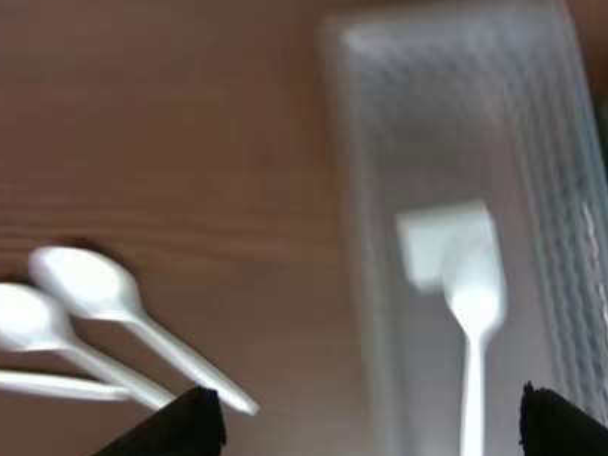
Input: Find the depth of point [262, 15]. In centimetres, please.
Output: 36.6 cm
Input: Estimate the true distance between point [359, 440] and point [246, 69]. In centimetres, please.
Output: 26.9 cm
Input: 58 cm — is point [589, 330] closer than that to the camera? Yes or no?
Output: yes
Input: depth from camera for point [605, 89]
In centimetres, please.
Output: 32.2 cm
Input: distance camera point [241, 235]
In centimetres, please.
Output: 34.0 cm
